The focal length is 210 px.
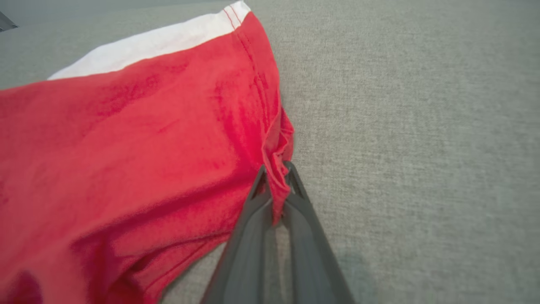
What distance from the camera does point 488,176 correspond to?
9.1 centimetres

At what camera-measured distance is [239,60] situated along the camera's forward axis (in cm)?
13.7

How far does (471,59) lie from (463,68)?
0.012m

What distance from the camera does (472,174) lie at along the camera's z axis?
0.304 ft

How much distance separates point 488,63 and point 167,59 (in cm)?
21.2

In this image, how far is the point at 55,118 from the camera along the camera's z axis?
131 mm

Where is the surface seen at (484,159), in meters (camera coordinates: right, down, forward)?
(0.102, 0.004, 0.095)

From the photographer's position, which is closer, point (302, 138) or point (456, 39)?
point (302, 138)

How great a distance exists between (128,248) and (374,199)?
0.111 metres

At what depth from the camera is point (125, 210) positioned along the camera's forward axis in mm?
93

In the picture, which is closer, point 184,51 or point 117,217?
point 117,217

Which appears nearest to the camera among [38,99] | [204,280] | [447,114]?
[204,280]

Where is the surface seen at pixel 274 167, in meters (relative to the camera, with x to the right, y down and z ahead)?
(0.002, 0.007, 0.092)

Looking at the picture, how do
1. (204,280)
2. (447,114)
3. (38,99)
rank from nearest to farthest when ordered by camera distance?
(204,280), (447,114), (38,99)

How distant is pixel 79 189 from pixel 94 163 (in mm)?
16

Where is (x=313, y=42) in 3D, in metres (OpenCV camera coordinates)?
(0.032, -0.081, 0.153)

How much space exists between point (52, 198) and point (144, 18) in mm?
215

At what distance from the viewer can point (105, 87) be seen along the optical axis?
0.445 ft

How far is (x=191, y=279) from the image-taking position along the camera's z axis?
87mm

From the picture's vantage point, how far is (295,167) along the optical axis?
105 millimetres

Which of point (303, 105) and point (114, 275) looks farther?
point (303, 105)

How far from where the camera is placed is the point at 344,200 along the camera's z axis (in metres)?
0.094
